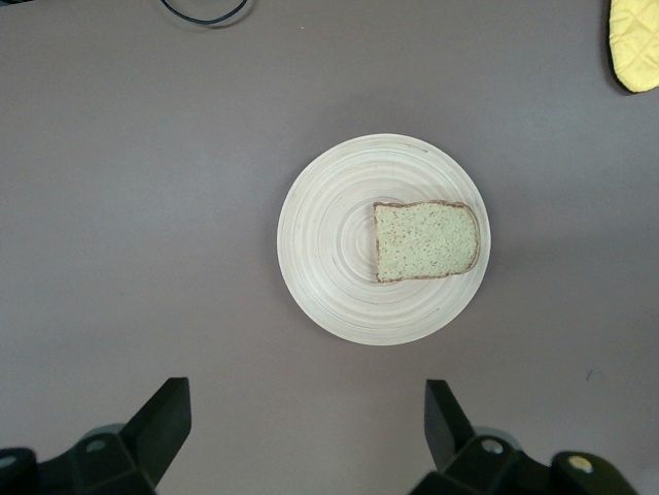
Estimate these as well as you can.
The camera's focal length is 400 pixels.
Prompt: I'm about to grab the bread at pixel (426,239). How wide is it?
Response: about 141 millimetres

Prompt: Checking: how far is the plate at pixel (325,232) from my camera right now?
Response: about 593 millimetres

Prompt: Verify: width of the plate at pixel (325,232) > 140 millimetres?
Response: yes

Prompt: What distance is there between the bread at pixel (426,239) and the plate at pixel (325,232)?
Response: about 146 millimetres

